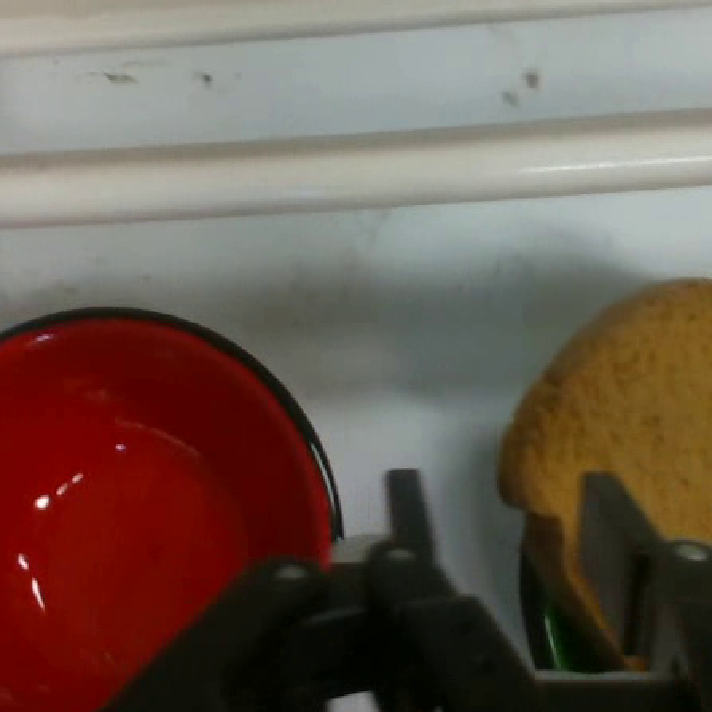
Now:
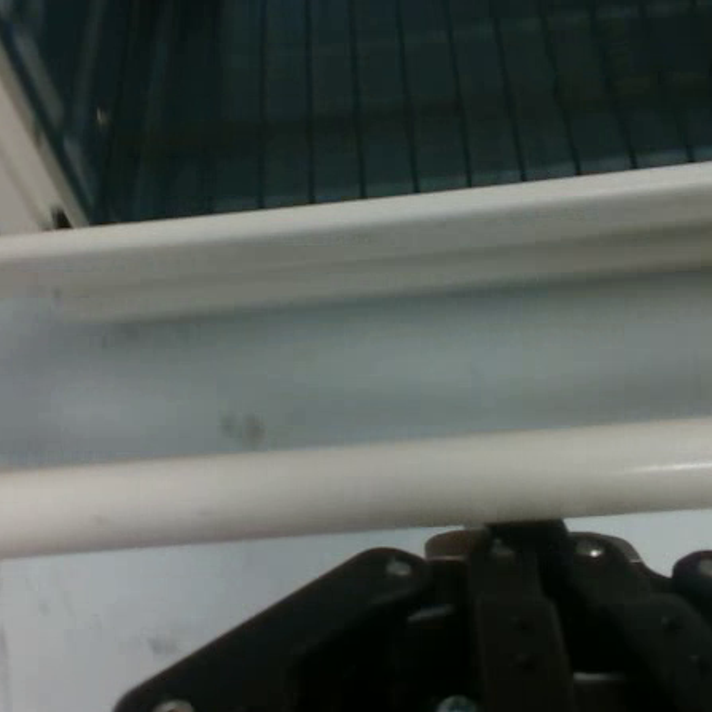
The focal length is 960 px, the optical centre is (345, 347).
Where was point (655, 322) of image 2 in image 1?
out of view
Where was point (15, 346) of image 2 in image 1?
out of view
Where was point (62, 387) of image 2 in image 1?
out of view
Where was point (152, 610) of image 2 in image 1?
[107, 53]
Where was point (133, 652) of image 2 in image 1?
[92, 88]
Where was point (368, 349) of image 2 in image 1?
out of view
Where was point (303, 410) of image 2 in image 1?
out of view
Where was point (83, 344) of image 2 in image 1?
out of view
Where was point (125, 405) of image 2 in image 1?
out of view
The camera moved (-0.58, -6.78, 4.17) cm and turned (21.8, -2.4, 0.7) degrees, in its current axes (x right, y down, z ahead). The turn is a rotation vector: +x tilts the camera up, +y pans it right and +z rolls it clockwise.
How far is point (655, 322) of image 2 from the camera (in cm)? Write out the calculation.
Match in image 1: out of view, so can't triangulate
Estimated depth ≈ 44.4 cm
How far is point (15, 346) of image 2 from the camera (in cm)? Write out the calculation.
Match in image 1: out of view, so can't triangulate
Estimated depth ≈ 48.0 cm
